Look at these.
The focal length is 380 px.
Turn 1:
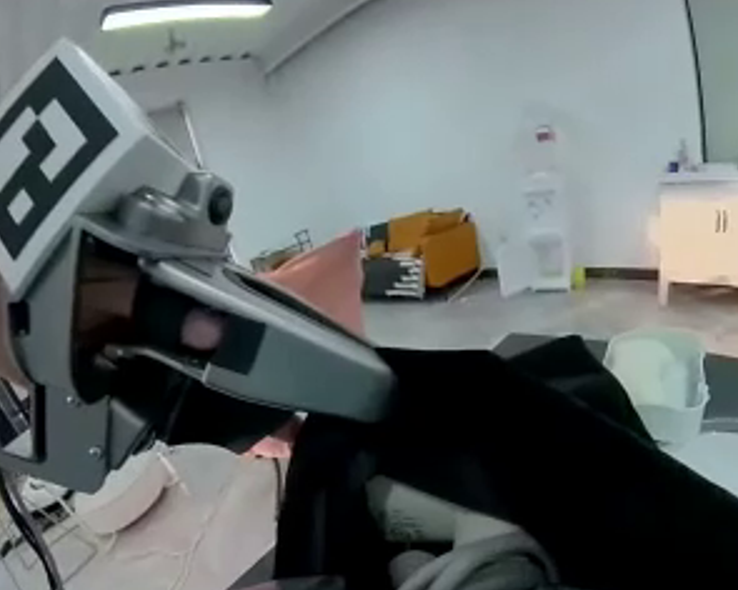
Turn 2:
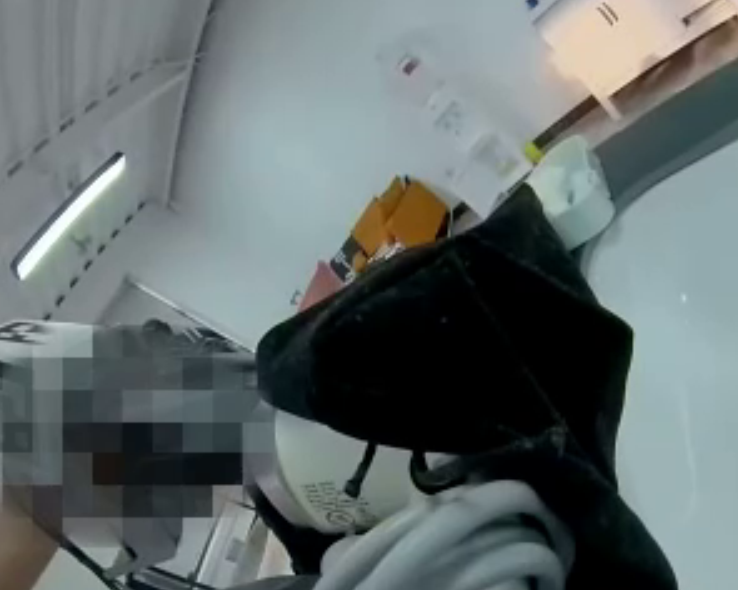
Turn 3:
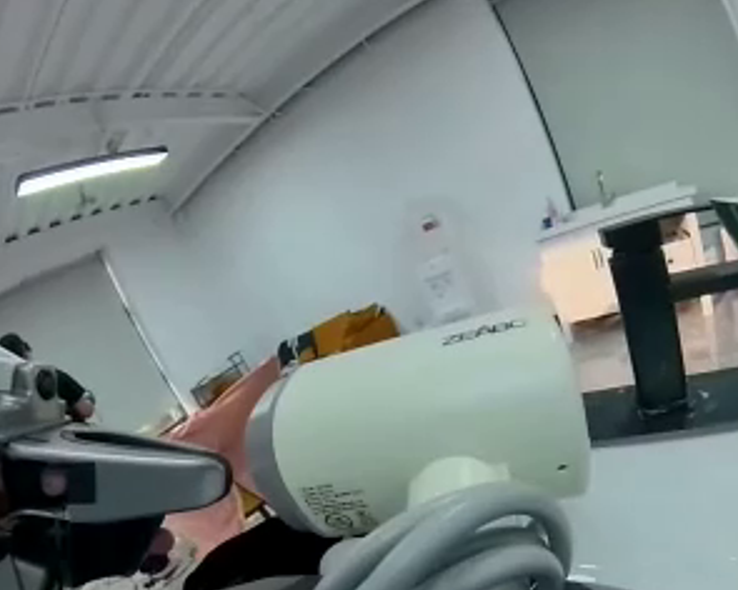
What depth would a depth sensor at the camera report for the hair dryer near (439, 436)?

about 9 cm

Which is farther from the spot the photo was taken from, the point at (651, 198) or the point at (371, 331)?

the point at (371, 331)

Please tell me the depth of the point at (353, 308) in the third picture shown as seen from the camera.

about 384 cm

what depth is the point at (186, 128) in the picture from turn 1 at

about 415 cm

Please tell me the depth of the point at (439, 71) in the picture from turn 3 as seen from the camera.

about 286 cm

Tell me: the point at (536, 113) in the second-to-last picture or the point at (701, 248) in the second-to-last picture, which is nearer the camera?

the point at (701, 248) in the second-to-last picture

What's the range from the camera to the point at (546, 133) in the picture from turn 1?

about 243 cm

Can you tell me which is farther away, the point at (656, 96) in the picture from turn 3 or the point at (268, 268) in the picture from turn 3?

the point at (268, 268) in the picture from turn 3

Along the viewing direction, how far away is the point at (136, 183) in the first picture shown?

about 13 cm

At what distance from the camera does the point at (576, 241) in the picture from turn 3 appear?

about 218 cm

